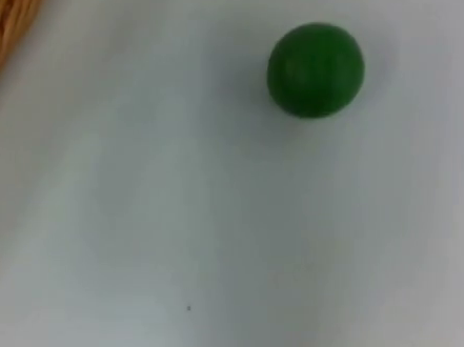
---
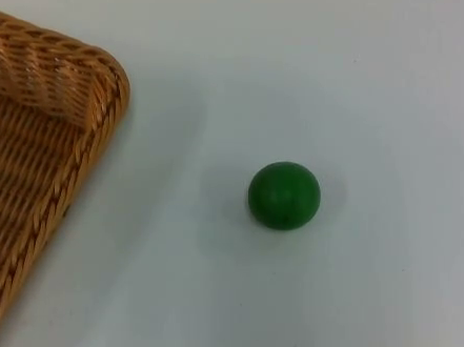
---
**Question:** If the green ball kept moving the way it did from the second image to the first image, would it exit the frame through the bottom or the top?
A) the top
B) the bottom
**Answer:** A

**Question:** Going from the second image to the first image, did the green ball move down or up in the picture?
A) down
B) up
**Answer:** B

